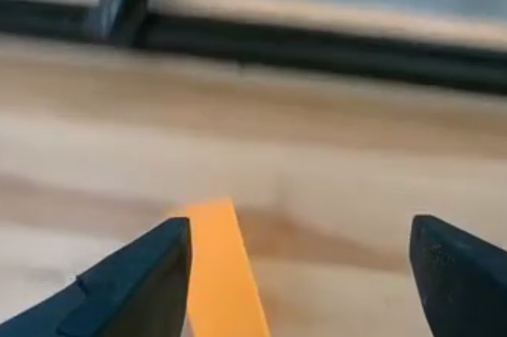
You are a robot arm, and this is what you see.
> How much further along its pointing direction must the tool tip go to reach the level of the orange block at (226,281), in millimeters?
74 mm.
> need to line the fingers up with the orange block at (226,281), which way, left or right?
Left.
